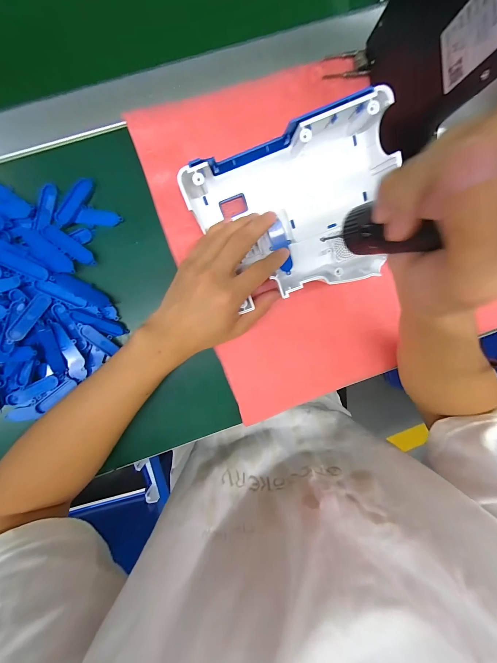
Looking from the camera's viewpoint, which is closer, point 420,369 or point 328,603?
point 328,603

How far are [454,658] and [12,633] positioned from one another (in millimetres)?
251

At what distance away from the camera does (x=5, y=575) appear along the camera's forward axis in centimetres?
17.4

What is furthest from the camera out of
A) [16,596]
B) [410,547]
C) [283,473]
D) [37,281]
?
[283,473]

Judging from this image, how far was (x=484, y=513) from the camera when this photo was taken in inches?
7.81

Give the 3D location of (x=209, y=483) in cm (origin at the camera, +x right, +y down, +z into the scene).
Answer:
(-4.2, 16.2, 27.0)

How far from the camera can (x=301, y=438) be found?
0.366 metres

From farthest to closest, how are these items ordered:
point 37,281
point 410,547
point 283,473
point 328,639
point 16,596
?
point 283,473, point 37,281, point 410,547, point 16,596, point 328,639

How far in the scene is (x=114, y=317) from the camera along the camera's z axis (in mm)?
272

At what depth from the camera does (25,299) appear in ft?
0.838

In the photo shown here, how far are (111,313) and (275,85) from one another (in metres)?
0.292

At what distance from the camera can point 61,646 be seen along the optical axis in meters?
0.150

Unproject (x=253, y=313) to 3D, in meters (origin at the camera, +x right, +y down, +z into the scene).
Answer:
(0.005, -0.019, 0.261)

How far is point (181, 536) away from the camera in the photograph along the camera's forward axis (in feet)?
0.708

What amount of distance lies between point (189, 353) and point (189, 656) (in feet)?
0.653

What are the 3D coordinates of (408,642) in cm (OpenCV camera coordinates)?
(8.9, 17.3, 14.0)

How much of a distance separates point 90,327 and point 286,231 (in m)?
0.228

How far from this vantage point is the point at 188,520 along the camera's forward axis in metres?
0.230

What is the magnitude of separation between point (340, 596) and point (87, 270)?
334 millimetres

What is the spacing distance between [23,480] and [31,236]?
227mm

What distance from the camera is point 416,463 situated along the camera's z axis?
26.0cm

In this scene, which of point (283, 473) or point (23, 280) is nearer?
point (23, 280)
